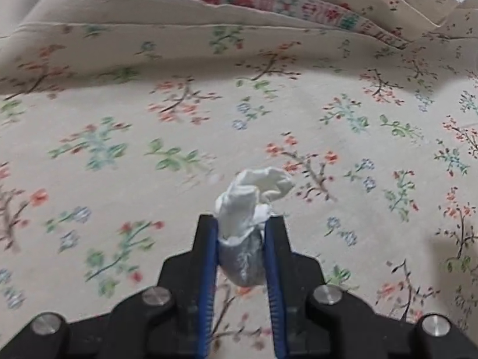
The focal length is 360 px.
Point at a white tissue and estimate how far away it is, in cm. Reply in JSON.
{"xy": [243, 210], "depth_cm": 11.9}
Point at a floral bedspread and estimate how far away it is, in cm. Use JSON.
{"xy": [120, 110], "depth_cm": 24.9}
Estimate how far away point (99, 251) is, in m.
0.18
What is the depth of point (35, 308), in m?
0.15
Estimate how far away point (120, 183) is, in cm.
21.0
